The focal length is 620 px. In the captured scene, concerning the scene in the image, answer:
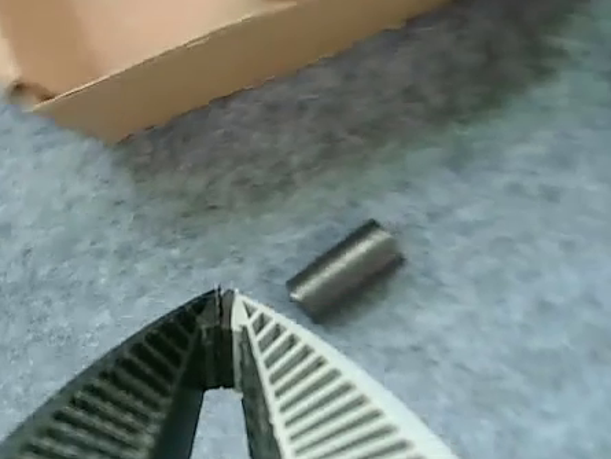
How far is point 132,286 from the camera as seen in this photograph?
0.20m

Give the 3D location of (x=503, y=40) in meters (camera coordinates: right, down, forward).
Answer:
(0.062, -0.060, 0.201)

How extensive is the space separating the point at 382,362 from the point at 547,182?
76 mm

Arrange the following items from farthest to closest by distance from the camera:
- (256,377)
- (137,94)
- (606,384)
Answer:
(606,384) > (137,94) > (256,377)

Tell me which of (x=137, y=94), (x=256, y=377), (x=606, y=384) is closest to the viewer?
(x=256, y=377)

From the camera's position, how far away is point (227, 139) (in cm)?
20.4

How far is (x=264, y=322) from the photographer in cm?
11.9

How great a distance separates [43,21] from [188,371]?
0.12 meters

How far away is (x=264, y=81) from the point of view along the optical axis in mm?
204

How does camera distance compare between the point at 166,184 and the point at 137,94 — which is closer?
the point at 137,94

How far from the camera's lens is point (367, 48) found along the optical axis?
20.3cm

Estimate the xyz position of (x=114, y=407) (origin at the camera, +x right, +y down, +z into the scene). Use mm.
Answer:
(-29, 27, 92)

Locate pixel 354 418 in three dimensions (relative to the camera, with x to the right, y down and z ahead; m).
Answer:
(0.007, 0.028, 0.093)

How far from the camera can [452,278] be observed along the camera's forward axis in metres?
0.20

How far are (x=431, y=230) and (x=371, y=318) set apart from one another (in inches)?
1.33

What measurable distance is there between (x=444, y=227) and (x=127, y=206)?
0.10 m

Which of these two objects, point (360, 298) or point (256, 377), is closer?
point (256, 377)

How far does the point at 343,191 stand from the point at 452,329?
0.05 meters

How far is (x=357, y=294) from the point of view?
20.0cm

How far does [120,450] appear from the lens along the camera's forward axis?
85 millimetres

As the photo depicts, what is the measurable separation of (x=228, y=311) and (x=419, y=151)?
0.10 metres

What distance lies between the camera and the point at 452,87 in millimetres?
201
